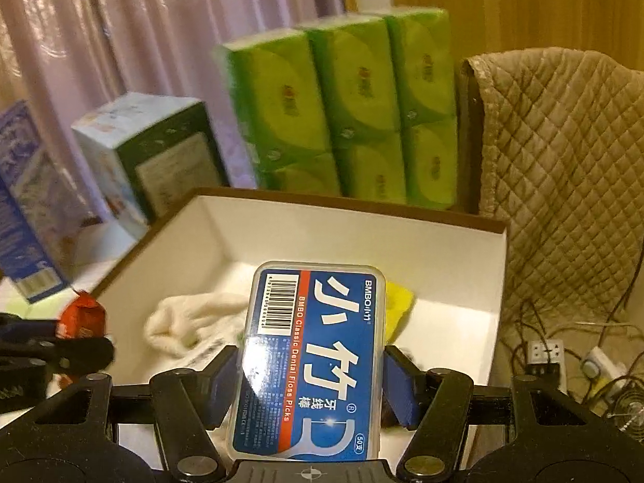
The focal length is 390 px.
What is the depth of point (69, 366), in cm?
15.7
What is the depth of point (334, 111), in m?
0.373
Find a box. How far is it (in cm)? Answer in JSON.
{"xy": [447, 265], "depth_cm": 34.6}
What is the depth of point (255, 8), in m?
1.076
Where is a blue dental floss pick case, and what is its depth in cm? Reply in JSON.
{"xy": [312, 359], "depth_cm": 12.5}
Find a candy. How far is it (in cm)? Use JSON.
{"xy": [81, 320], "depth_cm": 17.9}
